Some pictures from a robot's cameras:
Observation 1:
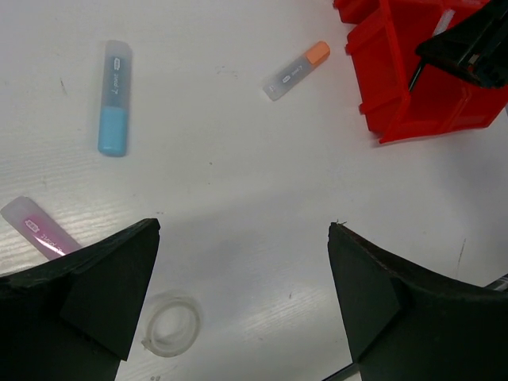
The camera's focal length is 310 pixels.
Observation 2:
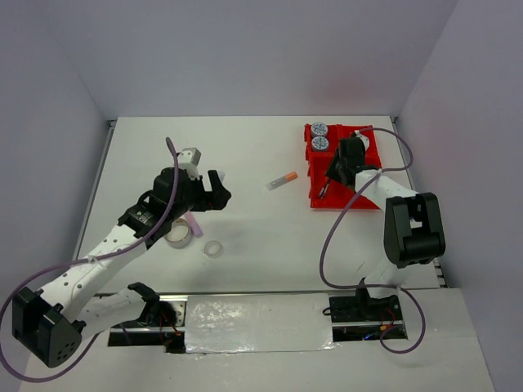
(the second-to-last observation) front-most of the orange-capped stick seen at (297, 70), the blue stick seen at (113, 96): blue stick
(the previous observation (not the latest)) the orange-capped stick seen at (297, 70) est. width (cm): 2.5
